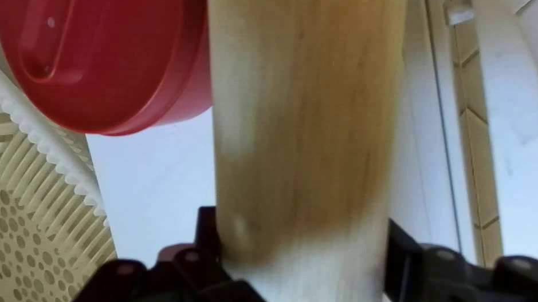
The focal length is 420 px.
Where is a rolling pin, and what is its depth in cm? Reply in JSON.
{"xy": [306, 24], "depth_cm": 10.2}
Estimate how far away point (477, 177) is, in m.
0.351
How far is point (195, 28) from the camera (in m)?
0.170
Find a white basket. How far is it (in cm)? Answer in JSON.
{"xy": [6, 246], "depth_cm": 70.4}
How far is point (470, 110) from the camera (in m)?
0.343
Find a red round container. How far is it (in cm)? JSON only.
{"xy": [102, 28], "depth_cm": 18.4}
